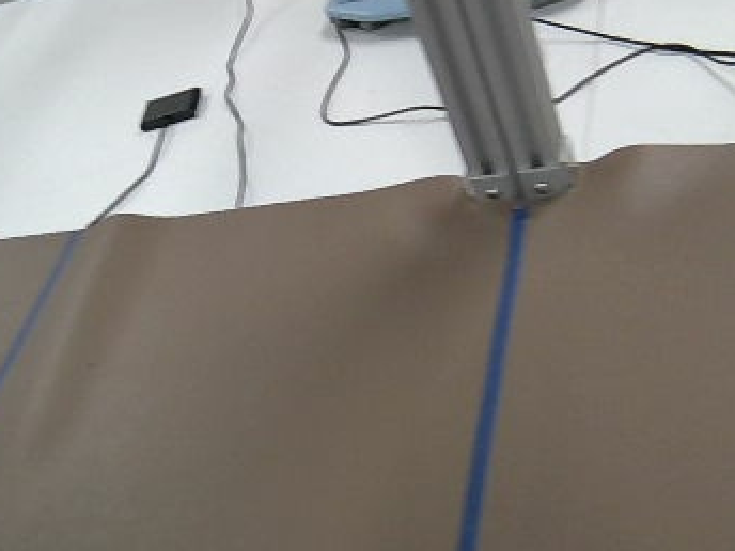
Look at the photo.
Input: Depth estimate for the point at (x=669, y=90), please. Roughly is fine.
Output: 0.78 m
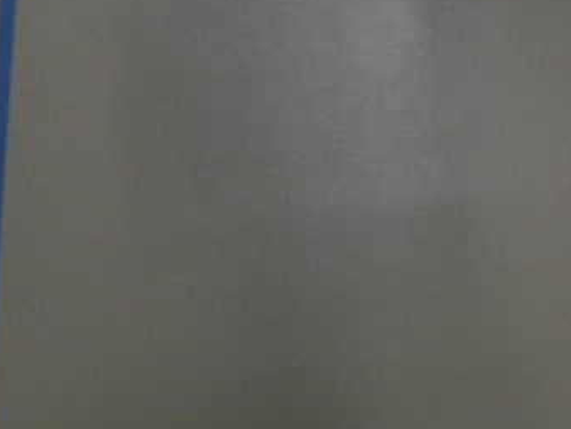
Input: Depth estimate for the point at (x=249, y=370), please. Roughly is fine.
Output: 0.39 m
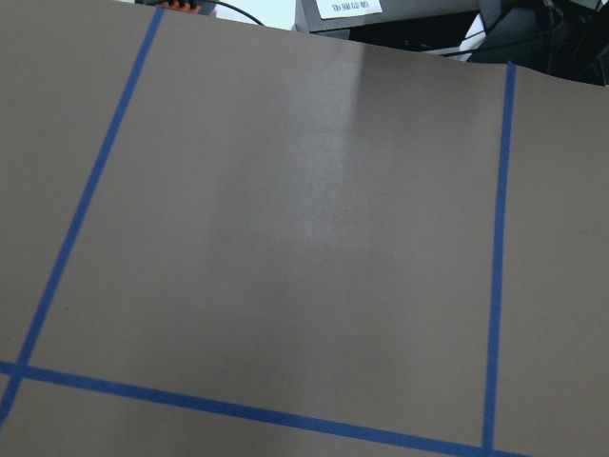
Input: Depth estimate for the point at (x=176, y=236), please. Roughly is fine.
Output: 0.41 m
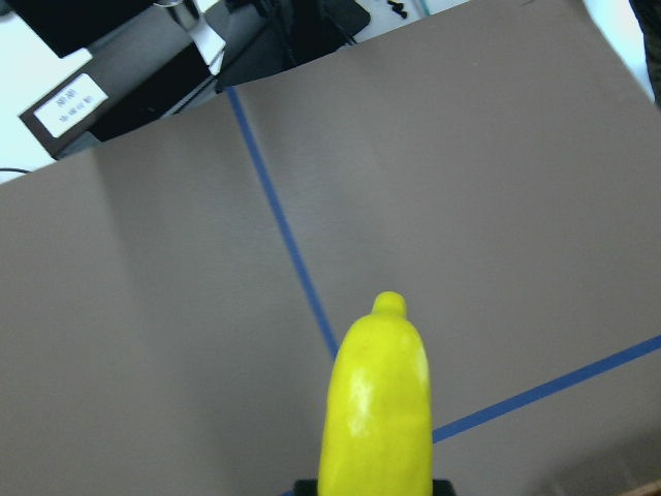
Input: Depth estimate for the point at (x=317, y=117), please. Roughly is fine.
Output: 0.52 m
